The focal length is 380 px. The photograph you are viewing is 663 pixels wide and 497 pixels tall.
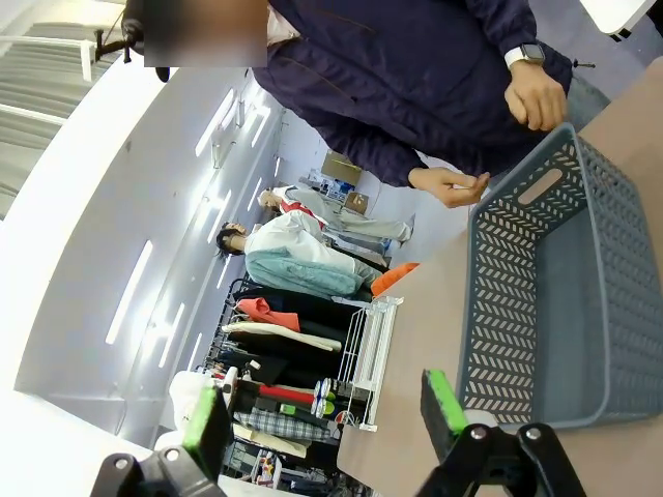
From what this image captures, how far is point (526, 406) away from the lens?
426 millimetres

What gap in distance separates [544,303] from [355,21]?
0.52m

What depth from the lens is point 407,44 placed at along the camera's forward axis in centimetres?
54.1

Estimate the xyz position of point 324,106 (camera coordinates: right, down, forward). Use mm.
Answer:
(-2, -292, 677)

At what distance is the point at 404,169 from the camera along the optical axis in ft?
2.37

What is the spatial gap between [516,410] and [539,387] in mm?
47

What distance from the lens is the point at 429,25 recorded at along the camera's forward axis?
1.700ft

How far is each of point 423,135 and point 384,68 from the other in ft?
0.49

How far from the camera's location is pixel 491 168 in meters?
0.72

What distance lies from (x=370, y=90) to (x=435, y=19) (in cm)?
17.4

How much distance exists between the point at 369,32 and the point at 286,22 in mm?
144

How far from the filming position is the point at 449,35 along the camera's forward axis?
0.53 meters

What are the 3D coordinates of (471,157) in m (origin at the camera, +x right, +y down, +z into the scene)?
(0.295, -0.207, 0.708)

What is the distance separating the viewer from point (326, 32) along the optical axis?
0.55 m

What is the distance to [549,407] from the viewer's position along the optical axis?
403 millimetres

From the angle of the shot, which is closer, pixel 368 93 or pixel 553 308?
pixel 553 308

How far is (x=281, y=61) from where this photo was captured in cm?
61.8

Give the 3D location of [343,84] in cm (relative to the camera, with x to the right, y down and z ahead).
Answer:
(3.1, -31.2, 62.1)

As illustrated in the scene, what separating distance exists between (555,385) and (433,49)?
541mm
